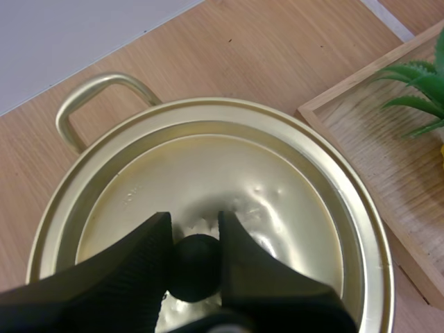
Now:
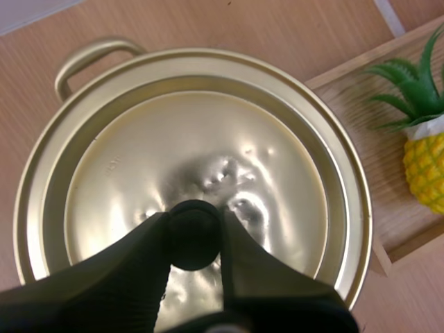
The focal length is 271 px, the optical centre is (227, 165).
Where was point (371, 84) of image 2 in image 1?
[389, 93]
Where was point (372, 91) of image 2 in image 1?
[391, 99]
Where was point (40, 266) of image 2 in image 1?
hidden
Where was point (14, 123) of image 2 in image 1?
[37, 174]
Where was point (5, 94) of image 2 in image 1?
[31, 149]
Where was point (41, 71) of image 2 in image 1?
hidden
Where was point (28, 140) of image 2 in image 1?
[49, 189]
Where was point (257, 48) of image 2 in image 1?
[262, 75]
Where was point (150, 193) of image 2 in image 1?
hidden
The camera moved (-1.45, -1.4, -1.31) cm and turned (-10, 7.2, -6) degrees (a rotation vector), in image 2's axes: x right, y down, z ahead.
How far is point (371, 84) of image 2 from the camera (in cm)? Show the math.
In image 1: (389, 93)
Lens distortion: small
With the camera's turn undone = (389, 93) rotated by (10, -7.2, 6) degrees = (362, 62)
Disparity in y = 62 - 84 = -22 px
Pixels from centre = 62 - 165 = -103 px
Depth = (focal length * move down - pixels from centre * move ahead) / disparity = (271 * (-1.4) - (-103) * (-1.31)) / (-22) = (-379.4 - 134.93) / (-22) = -514.33 / (-22) = 23.4 cm
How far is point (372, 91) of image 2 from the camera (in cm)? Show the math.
In image 1: (391, 99)
Lens distortion: small
With the camera's turn undone = (391, 99) rotated by (10, -7.2, 6) degrees = (363, 69)
Disparity in y = 69 - 91 = -22 px
Pixels from centre = 69 - 165 = -96 px
Depth = (focal length * move down - pixels from centre * move ahead) / disparity = (271 * (-1.4) - (-96) * (-1.31)) / (-22) = (-379.4 - 125.76) / (-22) = -505.16 / (-22) = 23.0 cm
